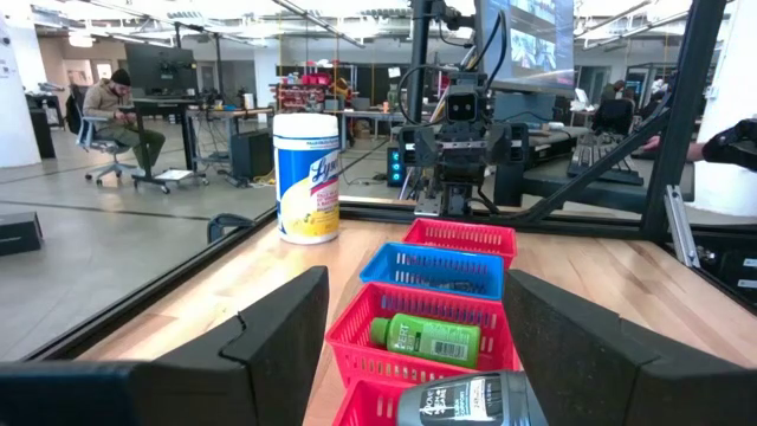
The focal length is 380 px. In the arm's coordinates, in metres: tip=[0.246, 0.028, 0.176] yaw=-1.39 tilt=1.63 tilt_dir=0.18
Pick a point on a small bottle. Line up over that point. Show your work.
Small bottle: pixel (438, 341)
Where the gripper would land: below the picture
Gap right in the picture ~ 0.042 m
Gap up in the picture ~ 0.192 m
Picture right, in the arm's axes = (cos(yaw), sin(yaw)) = (cos(-1.39), sin(-1.39)) = (0.180, -0.984)
Picture up, in the arm's axes = (-sin(yaw), cos(yaw)) = (0.984, 0.180)
Move = gap right * picture right + gap up * picture up = 0.042 * (0.180, -0.984) + 0.192 * (0.984, 0.180) = (0.196, -0.007) m
Target = tip + move = (0.246, 0.028) + (0.196, -0.007) = (0.442, 0.021) m
Length of the move = sqrt(0.196**2 + (-0.007)**2) = 0.196 m
Lined up before the move (within 0.02 m)? 0.196 >= 0.02, so no
